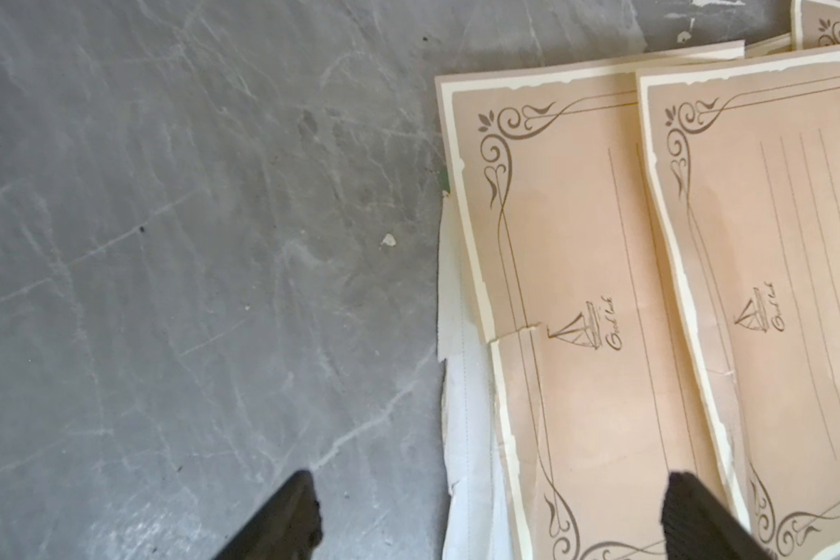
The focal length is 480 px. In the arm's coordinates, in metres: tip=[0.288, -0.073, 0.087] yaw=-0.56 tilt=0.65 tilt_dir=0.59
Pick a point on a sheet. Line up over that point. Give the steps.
Sheet: at (754, 136)
Spot straight below the gripper: (421, 407)
Error right in the image ≈ 0.131 m
Error up in the image ≈ 0.095 m
Image right, in the arm's axes = (cos(yaw), sin(yaw)) = (cos(-0.56), sin(-0.56)) = (0.847, -0.531)
Image up, in the arm's axes = (-sin(yaw), cos(yaw)) = (0.531, 0.847)
Move = error right · image right + error up · image up = 0.131 · (0.847, -0.531) + 0.095 · (0.531, 0.847) = (0.161, 0.011) m
New position = tip + move = (0.288, -0.073) + (0.161, 0.011) = (0.449, -0.062) m
Length of the move = √(0.161² + 0.011²) = 0.161 m
Lined up before the move (within 0.02 m)? 0.161 ≥ 0.02, so no
